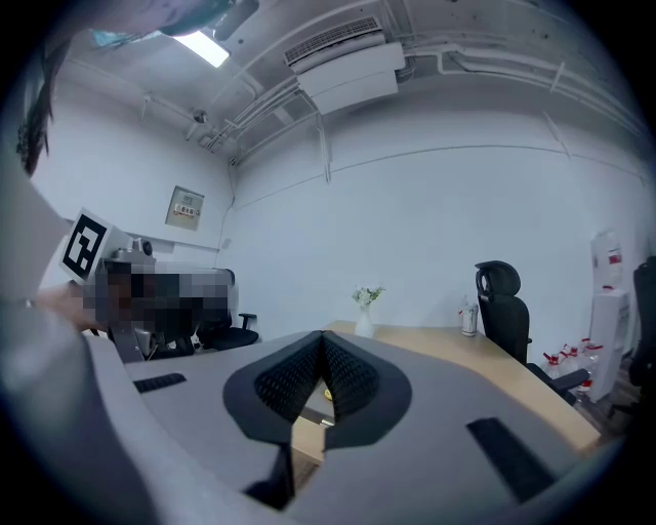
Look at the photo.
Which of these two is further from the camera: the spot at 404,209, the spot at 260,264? Of the pair the spot at 404,209 and the spot at 260,264, the one farther out is the spot at 260,264.
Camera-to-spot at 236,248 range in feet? In camera coordinates, the spot at 236,248 has a depth of 6.7 feet.
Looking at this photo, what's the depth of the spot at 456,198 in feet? In camera coordinates, the spot at 456,198 has a depth of 2.9 feet.
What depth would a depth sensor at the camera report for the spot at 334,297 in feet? In this image, the depth of the spot at 334,297 is roughly 4.1 feet.
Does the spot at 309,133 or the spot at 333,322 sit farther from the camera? Of the spot at 309,133 and the spot at 333,322, the one farther from the camera is the spot at 309,133.
